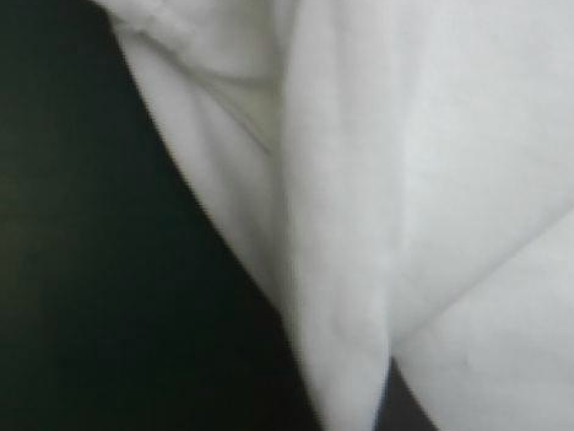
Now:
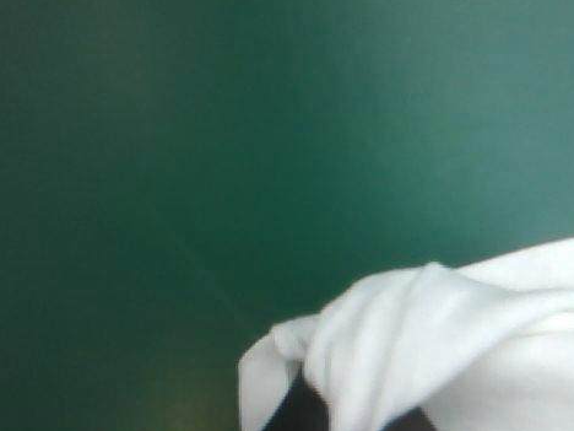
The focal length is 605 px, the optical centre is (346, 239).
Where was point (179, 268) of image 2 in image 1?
out of view
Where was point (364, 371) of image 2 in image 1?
moved
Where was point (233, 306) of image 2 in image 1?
out of view
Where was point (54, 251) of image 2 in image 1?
out of view
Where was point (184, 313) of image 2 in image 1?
out of view
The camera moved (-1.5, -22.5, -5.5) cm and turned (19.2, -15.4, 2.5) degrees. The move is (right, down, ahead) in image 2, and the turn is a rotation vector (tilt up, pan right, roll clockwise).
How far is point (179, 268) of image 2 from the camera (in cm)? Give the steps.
In image 1: out of view, so can't triangulate
Depth ≈ 17.4 cm
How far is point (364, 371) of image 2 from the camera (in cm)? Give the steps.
In image 1: it moved, so can't triangulate
Depth ≈ 10.1 cm
